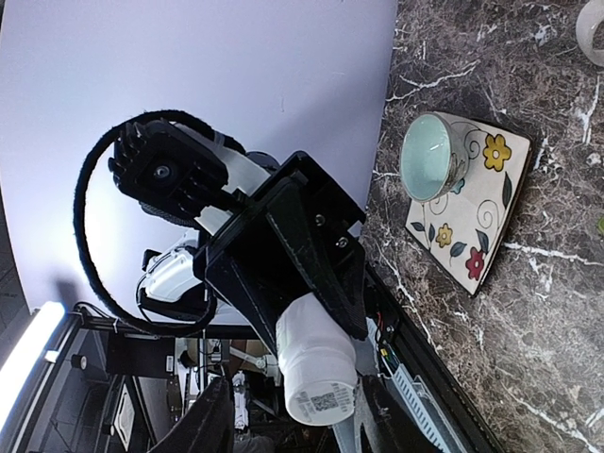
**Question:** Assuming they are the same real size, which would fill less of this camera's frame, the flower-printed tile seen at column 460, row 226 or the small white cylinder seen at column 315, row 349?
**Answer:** the flower-printed tile

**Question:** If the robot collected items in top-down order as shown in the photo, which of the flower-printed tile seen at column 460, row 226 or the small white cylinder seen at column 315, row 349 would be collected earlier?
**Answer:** the flower-printed tile

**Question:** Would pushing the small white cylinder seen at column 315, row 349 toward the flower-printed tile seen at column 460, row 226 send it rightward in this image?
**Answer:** yes

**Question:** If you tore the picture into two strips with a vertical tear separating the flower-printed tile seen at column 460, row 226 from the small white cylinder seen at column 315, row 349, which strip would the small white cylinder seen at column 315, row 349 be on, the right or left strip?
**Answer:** left

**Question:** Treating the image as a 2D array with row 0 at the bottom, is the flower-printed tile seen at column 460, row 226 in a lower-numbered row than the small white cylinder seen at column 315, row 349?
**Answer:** no

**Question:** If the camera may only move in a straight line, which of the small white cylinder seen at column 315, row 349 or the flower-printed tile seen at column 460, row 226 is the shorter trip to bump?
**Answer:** the small white cylinder

